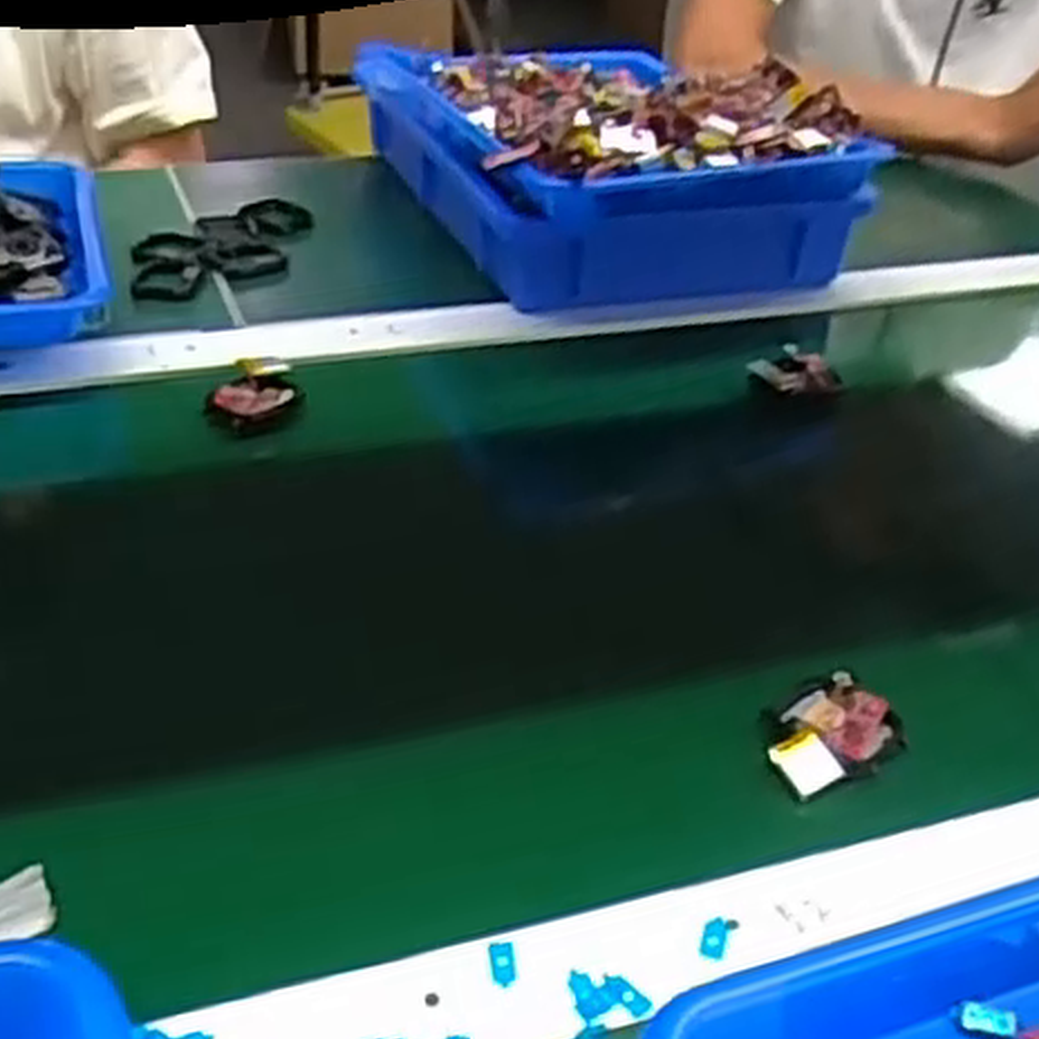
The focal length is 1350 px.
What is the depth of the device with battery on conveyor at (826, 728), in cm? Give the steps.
Opposite edges: (773, 769), (887, 699)
Physical size ≈ 5.0 cm
Size in the image = √((887 - 773)² + (769 - 699)²) = 134 px
Depth = focal length × physical size / size in the image = 1350 × 5.0 / 134 = 50.4 cm
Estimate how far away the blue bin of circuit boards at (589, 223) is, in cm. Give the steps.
Opposite edges: (364, 94), (875, 196)
Physical size ≈ 34.5 cm
Size in the image = √((875 - 364)² + (196 - 94)²) = 521 px
Depth = focal length × physical size / size in the image = 1350 × 34.5 / 521 = 89.4 cm
